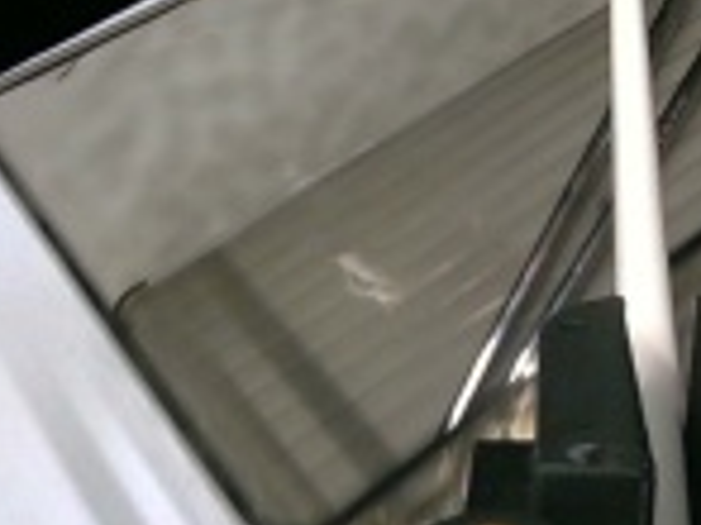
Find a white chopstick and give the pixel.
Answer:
(641, 93)

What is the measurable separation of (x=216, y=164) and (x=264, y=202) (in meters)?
0.021

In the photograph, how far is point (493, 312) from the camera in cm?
27.9

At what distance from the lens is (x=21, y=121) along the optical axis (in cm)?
27.0

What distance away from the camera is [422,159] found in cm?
32.5

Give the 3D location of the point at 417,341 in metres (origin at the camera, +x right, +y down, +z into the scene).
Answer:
(0.019, 0.021, 0.280)

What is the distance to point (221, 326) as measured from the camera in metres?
0.302

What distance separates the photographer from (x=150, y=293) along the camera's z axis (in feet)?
1.037

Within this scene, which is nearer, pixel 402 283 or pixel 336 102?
pixel 402 283

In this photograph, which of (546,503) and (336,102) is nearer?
(546,503)

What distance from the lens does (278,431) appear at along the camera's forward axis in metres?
0.273

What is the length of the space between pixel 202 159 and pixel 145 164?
0.64 inches

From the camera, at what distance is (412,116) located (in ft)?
1.103

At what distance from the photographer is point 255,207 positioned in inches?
12.71

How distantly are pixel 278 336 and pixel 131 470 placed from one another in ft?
0.168

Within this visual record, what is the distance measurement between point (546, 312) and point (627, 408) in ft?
0.649

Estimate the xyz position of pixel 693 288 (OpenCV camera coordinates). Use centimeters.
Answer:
(6.4, 0.5, 18.6)
